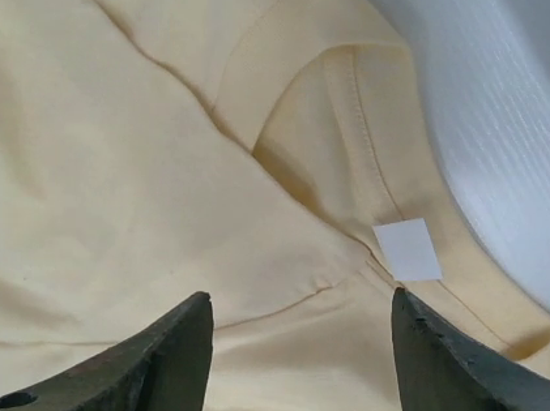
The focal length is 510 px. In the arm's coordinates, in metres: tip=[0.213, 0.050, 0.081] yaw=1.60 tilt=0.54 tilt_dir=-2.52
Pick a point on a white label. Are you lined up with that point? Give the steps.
White label: at (408, 249)
Where the gripper would land: (359, 215)
Error right in the picture: about 0.021 m
Error up in the picture: about -0.011 m
Picture right, in the arm's axes = (cos(yaw), sin(yaw)) = (cos(1.60), sin(1.60)) = (-0.029, 1.000)
Picture up, in the arm's axes = (-sin(yaw), cos(yaw)) = (-1.000, -0.029)
Move = error right * picture right + error up * picture up = 0.021 * (-0.029, 1.000) + (-0.011) * (-1.000, -0.029) = (0.010, 0.021) m
New position = tip + move = (0.213, 0.050) + (0.010, 0.021) = (0.223, 0.071) m
Distance to move = sqrt(0.010^2 + 0.021^2) = 0.023 m
Lined up (within 0.02 m)? 0.023 >= 0.02, so no
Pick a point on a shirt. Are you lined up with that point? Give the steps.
Shirt: at (93, 176)
Where the gripper would land: (359, 215)
Error right in the picture: about -0.128 m
Error up in the picture: about 0.003 m
Picture right, in the arm's axes = (cos(yaw), sin(yaw)) = (cos(1.60), sin(1.60)) = (-0.029, 1.000)
Picture up, in the arm's axes = (-sin(yaw), cos(yaw)) = (-1.000, -0.029)
Move = error right * picture right + error up * picture up = -0.128 * (-0.029, 1.000) + 0.003 * (-1.000, -0.029) = (0.001, -0.128) m
New position = tip + move = (0.213, 0.050) + (0.001, -0.128) = (0.214, -0.078) m
Distance to move = sqrt(0.001^2 + (-0.128)^2) = 0.128 m
Lined up (within 0.02 m)? 0.128 >= 0.02, so no
